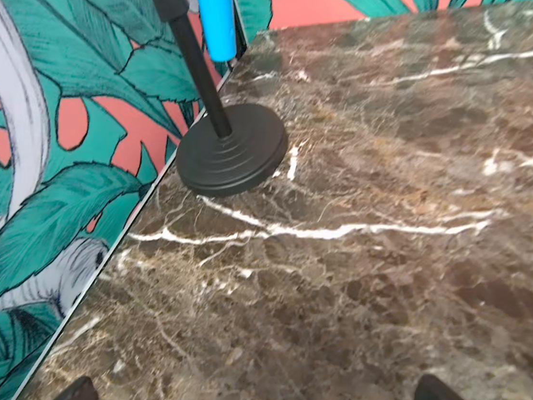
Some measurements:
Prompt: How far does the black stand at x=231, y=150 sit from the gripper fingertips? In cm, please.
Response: 22.3

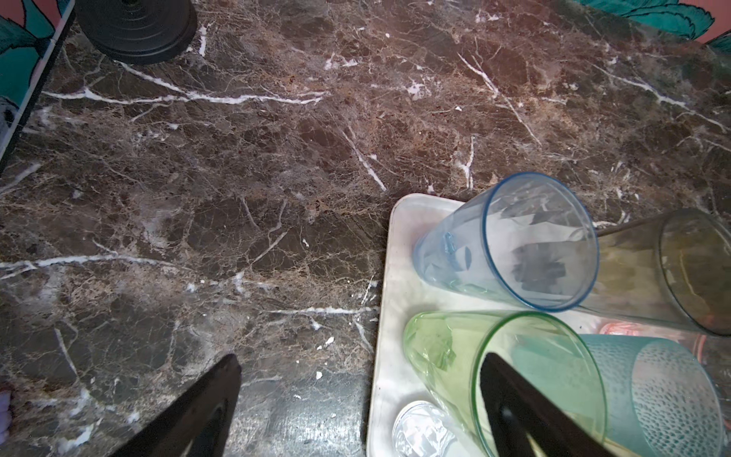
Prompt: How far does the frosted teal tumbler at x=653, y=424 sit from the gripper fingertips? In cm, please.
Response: 22.3

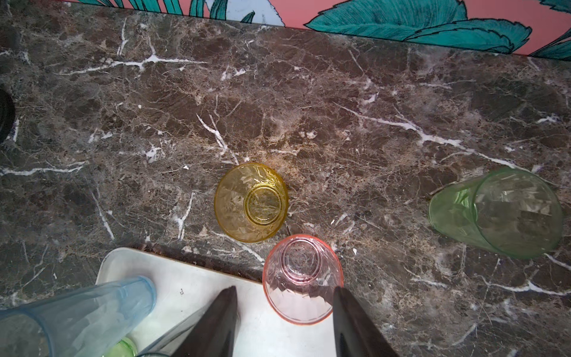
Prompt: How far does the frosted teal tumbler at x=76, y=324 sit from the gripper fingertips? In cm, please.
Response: 22.6

